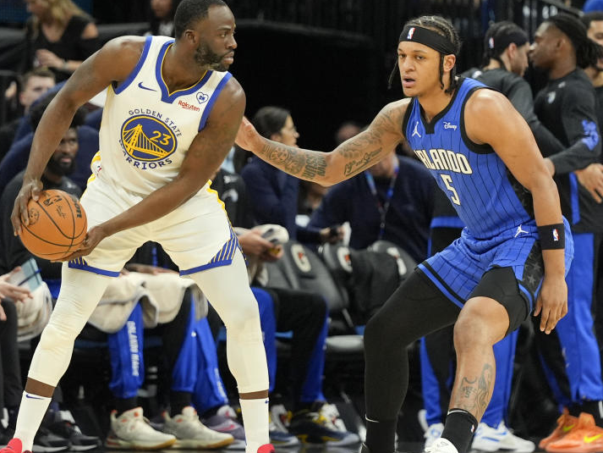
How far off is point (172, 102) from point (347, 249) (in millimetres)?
7400

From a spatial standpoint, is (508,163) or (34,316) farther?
(34,316)

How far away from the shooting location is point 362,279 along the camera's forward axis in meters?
16.4

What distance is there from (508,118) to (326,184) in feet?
4.29

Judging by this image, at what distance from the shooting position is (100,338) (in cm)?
1404

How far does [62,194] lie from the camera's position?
30.4 feet

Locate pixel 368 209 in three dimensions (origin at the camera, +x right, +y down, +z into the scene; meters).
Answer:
(0.47, -0.12, 17.03)

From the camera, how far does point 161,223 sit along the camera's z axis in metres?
9.76

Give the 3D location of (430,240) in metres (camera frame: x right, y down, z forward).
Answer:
(0.75, 0.08, 14.13)

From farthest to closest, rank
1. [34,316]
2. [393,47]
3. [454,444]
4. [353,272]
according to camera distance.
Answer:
1. [393,47]
2. [353,272]
3. [34,316]
4. [454,444]

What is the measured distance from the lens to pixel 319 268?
16644mm

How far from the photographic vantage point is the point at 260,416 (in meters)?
9.65

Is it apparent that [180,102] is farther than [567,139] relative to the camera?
No

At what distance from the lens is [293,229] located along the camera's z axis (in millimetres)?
16707

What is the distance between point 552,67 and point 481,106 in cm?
520

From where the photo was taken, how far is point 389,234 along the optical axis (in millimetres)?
16987

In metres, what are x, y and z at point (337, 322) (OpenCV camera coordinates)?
(0.24, 0.66, 16.80)

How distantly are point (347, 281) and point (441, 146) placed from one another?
692cm

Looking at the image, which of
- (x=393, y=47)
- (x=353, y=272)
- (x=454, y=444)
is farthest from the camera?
(x=393, y=47)

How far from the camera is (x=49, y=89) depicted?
1676cm

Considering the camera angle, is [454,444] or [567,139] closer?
[454,444]

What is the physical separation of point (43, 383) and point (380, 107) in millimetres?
15504

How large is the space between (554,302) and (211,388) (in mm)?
5177
